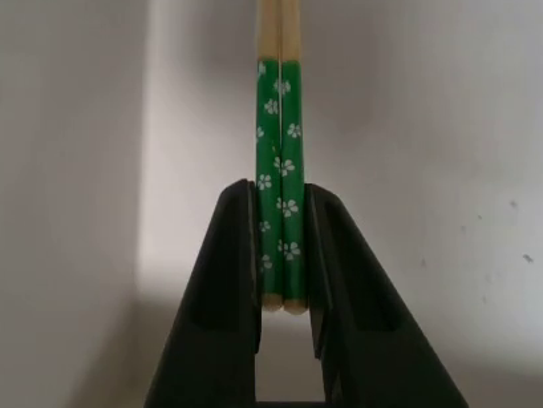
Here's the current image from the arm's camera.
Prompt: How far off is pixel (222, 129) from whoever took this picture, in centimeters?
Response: approx. 22.6 cm

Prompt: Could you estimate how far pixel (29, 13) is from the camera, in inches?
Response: approx. 5.4 in

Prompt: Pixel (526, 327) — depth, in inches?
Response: approx. 8.6 in

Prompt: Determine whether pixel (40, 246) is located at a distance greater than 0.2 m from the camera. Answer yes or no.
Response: no

